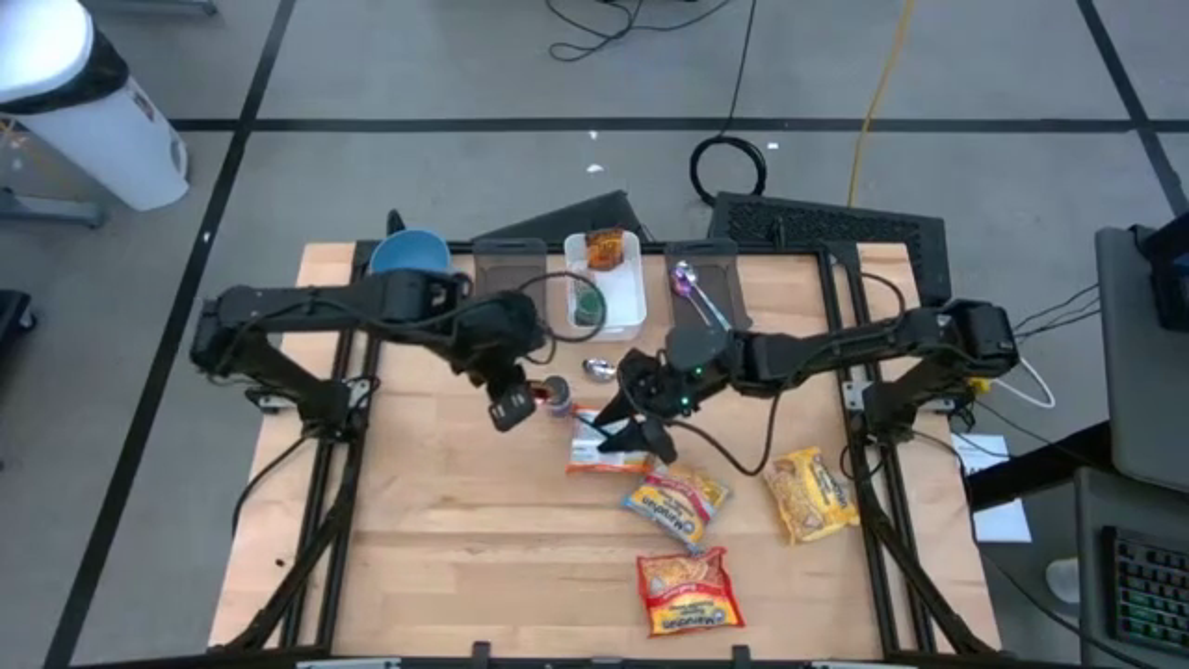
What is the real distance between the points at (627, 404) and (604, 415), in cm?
3.6
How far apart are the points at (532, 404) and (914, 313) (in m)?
0.452
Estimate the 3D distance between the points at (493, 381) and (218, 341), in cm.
30.5
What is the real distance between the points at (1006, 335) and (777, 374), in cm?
25.2
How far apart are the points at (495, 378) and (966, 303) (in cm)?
56.8
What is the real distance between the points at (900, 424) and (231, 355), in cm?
90.3
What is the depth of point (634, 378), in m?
0.758
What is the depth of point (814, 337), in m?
0.729
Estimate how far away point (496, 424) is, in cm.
70.2
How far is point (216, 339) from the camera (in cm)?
63.9
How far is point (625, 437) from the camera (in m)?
0.783
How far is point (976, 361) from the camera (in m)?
0.655
